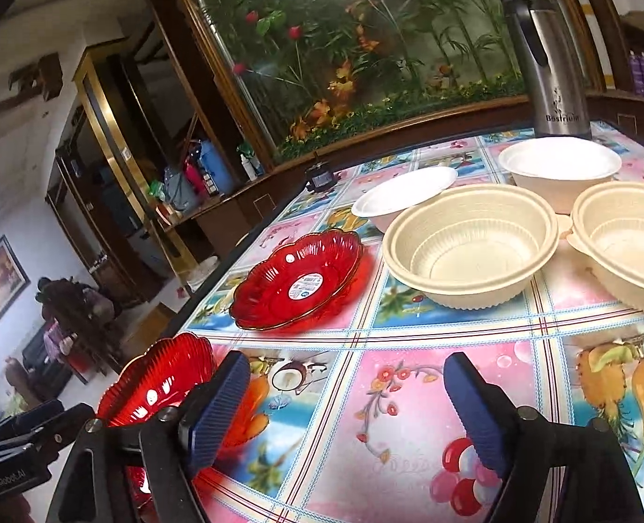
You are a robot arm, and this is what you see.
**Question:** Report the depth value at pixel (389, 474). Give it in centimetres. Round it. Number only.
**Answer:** 12

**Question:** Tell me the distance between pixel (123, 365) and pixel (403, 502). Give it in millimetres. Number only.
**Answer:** 1407

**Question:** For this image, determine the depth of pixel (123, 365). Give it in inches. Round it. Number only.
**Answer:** 41

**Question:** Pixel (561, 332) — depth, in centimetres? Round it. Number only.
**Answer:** 14

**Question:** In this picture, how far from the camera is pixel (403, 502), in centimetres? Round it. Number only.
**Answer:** 10

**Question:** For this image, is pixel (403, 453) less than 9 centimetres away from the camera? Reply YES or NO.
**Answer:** NO

